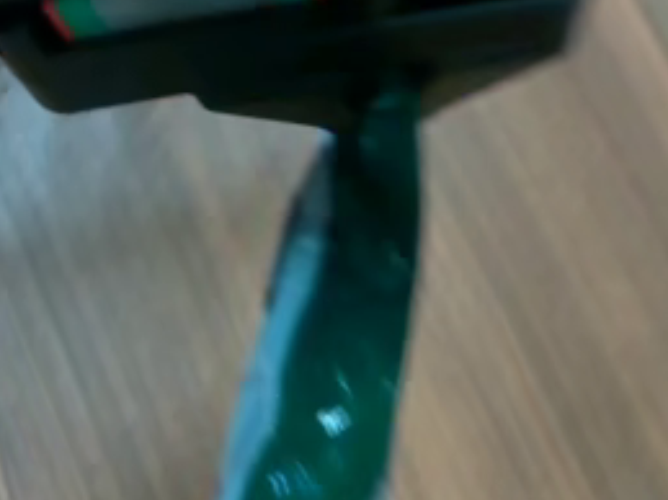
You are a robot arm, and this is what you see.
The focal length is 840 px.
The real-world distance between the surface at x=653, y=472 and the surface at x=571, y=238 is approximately 14 centimetres.
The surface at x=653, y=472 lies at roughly 47 centimetres from the camera.
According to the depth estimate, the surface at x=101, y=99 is 10 centimetres from the camera.
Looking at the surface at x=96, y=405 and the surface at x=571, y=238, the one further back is the surface at x=571, y=238.
